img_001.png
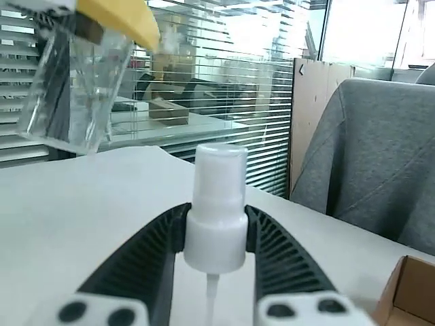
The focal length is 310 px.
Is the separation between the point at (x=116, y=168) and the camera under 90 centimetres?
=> yes
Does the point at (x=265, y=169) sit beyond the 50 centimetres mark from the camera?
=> yes
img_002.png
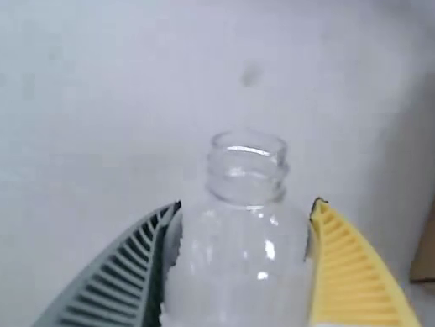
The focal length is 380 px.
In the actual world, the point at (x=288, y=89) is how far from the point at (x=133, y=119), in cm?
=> 11.1 centimetres
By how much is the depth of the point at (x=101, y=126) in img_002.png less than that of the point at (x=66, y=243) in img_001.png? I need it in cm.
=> 6.9 centimetres
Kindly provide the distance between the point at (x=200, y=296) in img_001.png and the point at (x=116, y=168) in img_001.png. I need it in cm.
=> 36.4 centimetres
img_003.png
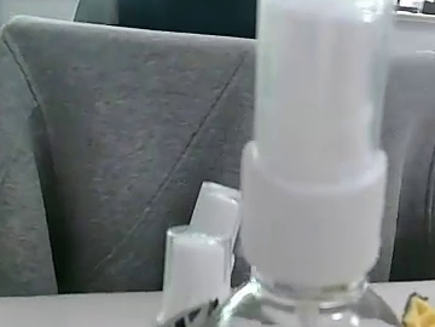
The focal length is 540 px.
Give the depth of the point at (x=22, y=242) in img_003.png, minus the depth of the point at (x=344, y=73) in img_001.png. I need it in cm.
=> -74.3 centimetres
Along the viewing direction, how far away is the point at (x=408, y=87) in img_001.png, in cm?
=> 39.4 centimetres
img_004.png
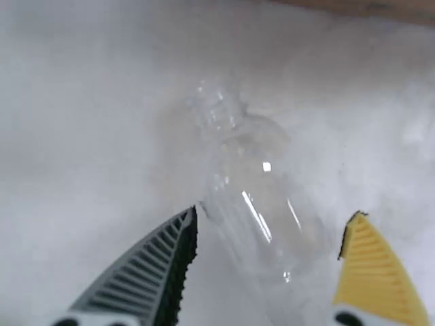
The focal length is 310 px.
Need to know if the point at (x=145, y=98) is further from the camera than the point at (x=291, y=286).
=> no
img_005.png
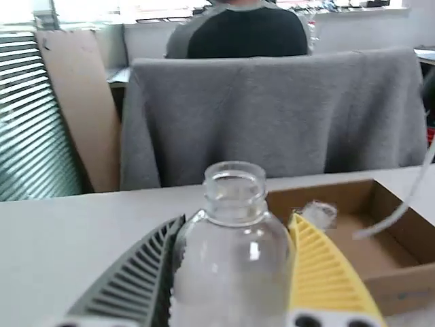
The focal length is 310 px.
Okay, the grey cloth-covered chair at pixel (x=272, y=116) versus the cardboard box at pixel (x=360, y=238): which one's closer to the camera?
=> the cardboard box
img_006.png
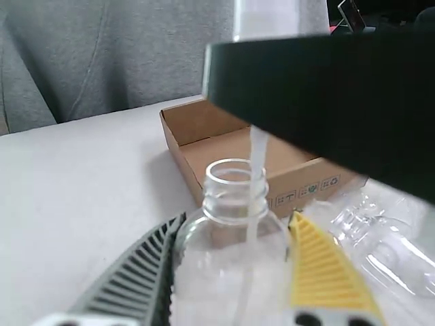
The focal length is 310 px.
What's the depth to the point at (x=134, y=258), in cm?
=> 8.9 centimetres
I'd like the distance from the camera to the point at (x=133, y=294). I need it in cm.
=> 7.7 centimetres
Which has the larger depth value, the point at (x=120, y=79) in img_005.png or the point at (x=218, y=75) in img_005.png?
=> the point at (x=120, y=79) in img_005.png
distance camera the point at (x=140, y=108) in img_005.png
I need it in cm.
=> 51.1 centimetres
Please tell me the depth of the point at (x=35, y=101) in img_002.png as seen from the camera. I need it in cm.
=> 27.5 centimetres
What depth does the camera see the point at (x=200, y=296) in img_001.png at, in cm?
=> 27.1 centimetres
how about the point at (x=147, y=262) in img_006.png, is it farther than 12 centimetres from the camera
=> no
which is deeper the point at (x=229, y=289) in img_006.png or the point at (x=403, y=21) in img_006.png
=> the point at (x=403, y=21) in img_006.png
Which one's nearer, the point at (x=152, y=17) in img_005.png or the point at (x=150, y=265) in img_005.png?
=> the point at (x=150, y=265) in img_005.png
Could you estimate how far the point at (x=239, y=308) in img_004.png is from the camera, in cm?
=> 16.6 centimetres
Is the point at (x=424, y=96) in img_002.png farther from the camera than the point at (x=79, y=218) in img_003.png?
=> no
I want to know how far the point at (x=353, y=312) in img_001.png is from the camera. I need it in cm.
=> 7.3 centimetres
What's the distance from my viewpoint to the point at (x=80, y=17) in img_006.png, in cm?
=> 40.1 centimetres
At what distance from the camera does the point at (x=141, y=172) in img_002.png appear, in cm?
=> 25.2 centimetres
